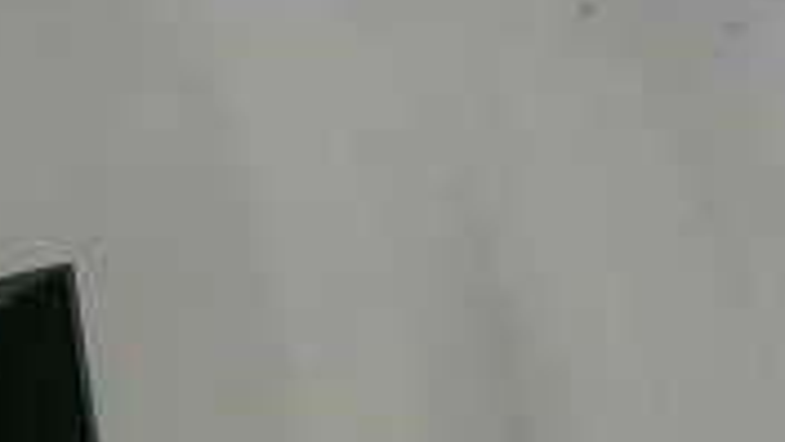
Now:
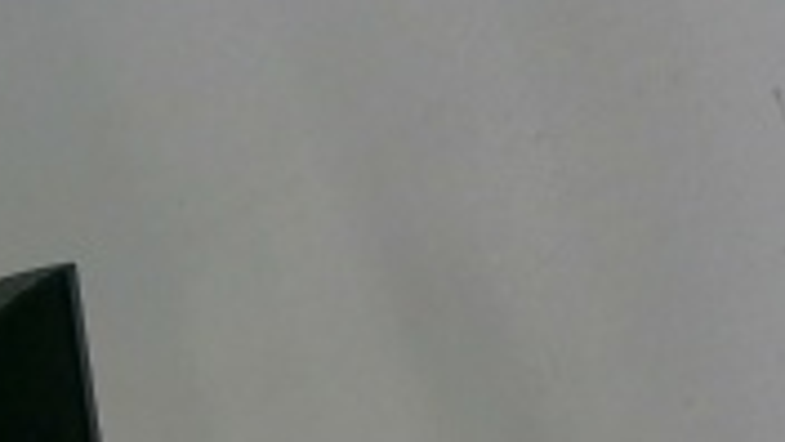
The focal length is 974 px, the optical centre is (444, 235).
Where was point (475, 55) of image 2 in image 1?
[563, 233]
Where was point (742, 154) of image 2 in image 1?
out of view
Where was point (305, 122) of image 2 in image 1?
[372, 293]
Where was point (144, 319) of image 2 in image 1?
out of view
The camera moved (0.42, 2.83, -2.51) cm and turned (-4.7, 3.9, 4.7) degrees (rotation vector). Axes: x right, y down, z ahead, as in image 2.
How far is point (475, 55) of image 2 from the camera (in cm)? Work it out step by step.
In image 1: (563, 233)
Lens distortion: small
Corrected for the turn = (563, 233) rotated by (4.7, -3.9, -4.7) degrees = (493, 146)
Parallax in y = 146 - 55 = 91 px
Pixels from centre = 146 - 235 = -89 px
Depth = (focal length × move down - pixels from centre × move ahead) / parallax = (974 × 2.83 - (-89) × (-2.51)) / 91 = (2756.42 - 223.39) / 91 = 2533.03 / 91 = 27.8 cm
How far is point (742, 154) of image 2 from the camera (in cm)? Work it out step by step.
In image 1: out of view, so can't triangulate
Depth ≈ 27.7 cm
